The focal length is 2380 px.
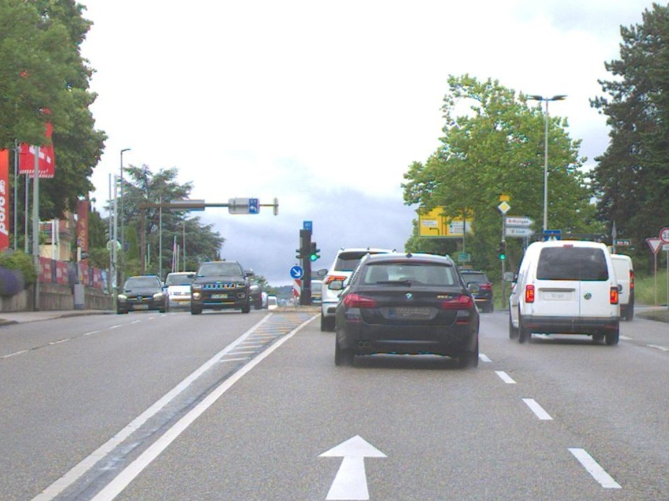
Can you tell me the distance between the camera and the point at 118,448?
17873 mm

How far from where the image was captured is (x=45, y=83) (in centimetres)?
5323

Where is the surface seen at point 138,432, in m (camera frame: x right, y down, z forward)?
(-1.56, 1.45, 19.01)

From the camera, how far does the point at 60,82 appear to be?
2137 inches

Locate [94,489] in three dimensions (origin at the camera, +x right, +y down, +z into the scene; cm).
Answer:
(-148, 147, 1478)

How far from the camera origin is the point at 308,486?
49.0 ft

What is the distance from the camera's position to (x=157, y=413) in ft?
68.4

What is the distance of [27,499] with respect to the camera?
560 inches

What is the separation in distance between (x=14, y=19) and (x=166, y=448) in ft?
123

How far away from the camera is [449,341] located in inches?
1152

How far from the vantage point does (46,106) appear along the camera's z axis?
55450mm

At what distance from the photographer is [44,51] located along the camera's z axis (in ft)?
174

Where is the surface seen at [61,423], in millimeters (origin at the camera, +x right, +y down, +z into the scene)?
(-2304, 1456, 20189)

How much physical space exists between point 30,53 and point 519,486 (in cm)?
3902
